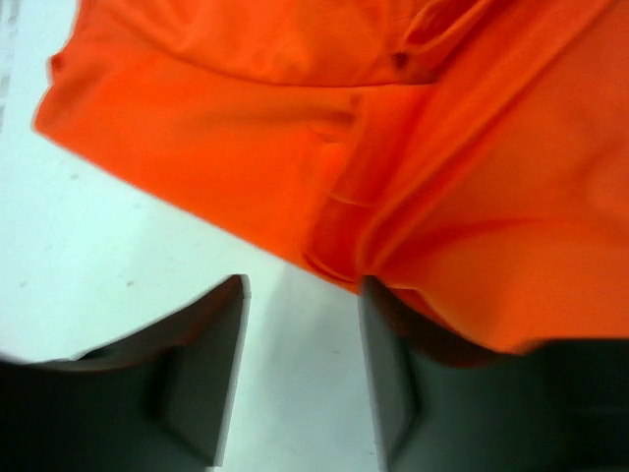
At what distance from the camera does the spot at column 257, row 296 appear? Around 8.4 inches.
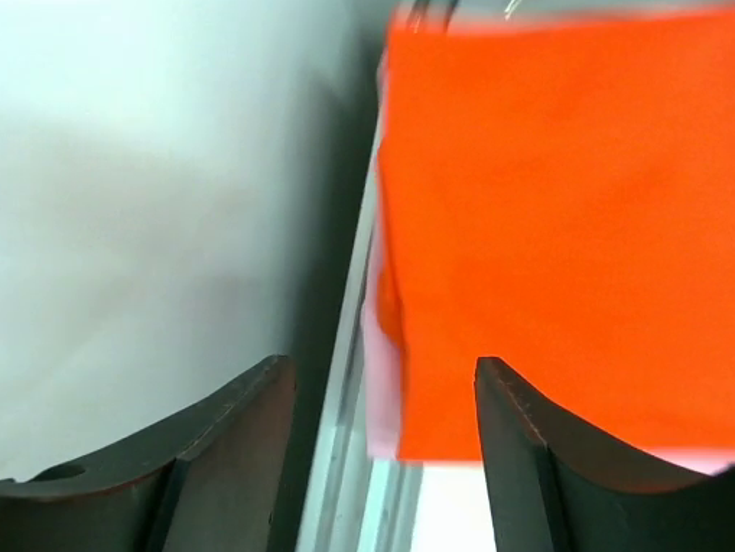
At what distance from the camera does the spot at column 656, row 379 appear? Around 8.7 inches.
